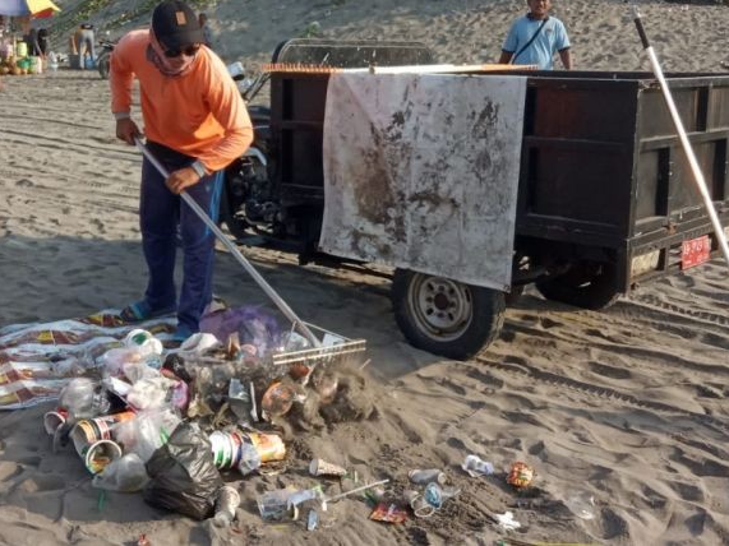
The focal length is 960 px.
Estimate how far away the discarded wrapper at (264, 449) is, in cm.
408.6
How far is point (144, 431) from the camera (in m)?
3.998
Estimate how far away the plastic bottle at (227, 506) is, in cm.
366.2
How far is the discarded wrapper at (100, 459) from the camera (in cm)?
395.3
